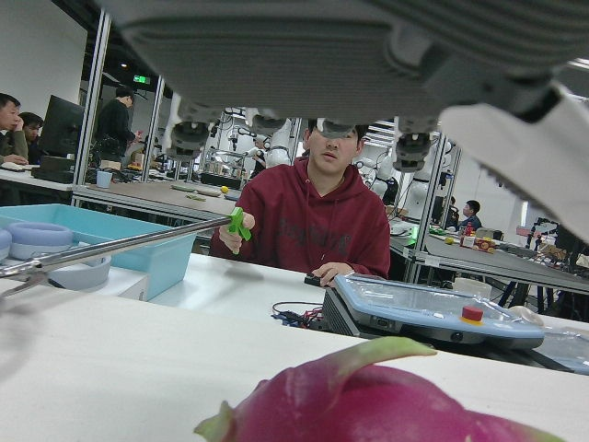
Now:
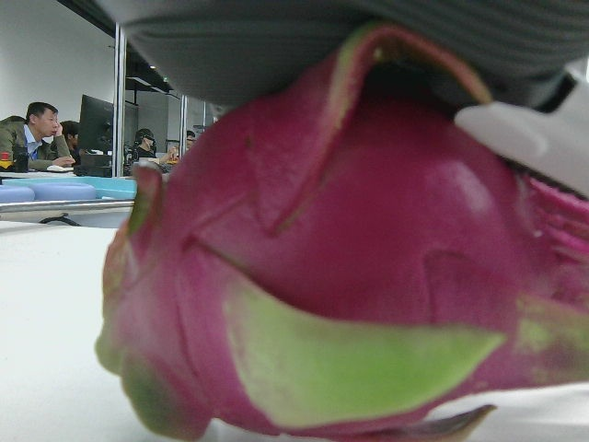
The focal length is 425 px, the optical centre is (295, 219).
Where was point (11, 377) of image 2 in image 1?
out of view
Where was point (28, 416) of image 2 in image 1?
out of view
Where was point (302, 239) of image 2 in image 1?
out of view
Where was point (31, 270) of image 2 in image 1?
[30, 364]
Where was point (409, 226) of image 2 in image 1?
out of view
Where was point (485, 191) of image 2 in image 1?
out of view
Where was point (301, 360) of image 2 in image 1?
out of view
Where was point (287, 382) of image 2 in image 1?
out of view
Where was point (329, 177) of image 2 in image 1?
out of view
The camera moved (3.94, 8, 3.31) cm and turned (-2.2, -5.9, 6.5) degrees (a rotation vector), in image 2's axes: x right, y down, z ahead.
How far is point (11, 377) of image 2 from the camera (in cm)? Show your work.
Match in image 1: out of view, so can't triangulate
Depth ~ 17.0 cm
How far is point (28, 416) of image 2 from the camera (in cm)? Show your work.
Match in image 1: out of view, so can't triangulate
Depth ~ 14.6 cm
